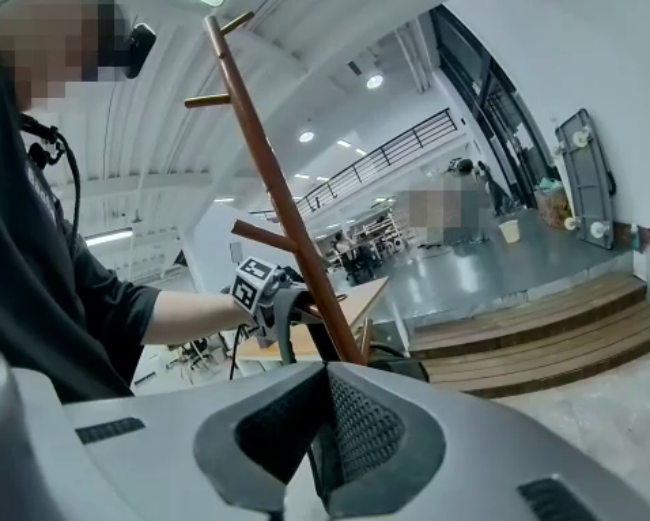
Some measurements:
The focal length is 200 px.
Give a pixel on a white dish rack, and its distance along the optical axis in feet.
I can't tell, because I don't see any white dish rack.
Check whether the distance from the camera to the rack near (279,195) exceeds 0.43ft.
yes
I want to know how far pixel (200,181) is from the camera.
Looks like 8.6ft.
